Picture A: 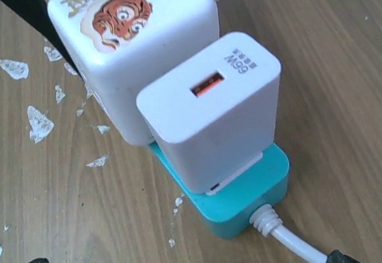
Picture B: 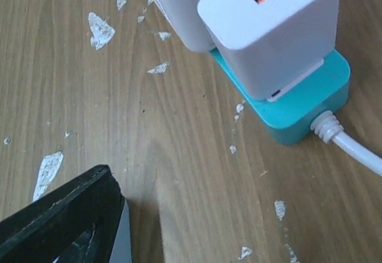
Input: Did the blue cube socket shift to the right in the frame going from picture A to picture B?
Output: yes
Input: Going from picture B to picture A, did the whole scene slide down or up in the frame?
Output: down
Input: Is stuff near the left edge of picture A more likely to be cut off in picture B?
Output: no
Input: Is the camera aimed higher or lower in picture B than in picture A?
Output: lower
